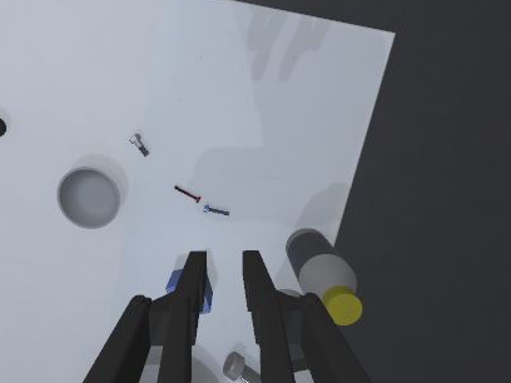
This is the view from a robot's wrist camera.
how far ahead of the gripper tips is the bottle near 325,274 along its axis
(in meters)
0.105 m
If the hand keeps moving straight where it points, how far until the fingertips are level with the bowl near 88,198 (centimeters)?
21.4 cm
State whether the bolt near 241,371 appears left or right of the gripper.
Right
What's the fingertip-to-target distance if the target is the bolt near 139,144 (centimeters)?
23.2 cm
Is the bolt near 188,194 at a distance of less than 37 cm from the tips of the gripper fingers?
Yes
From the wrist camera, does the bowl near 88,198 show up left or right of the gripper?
Left
